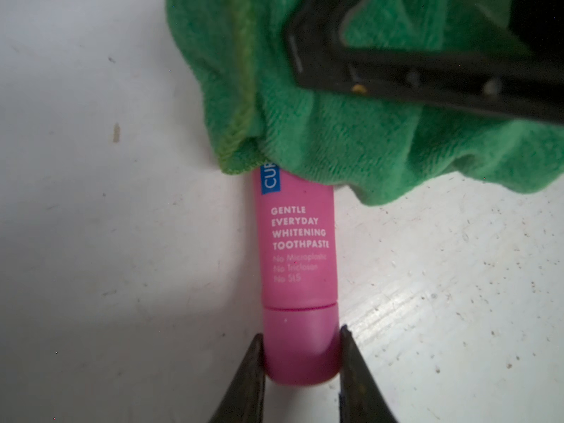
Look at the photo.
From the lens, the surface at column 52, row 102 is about 0.103m away.
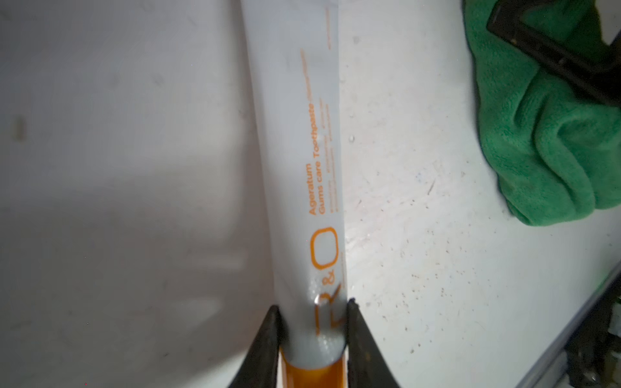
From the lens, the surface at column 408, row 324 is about 0.139m away.
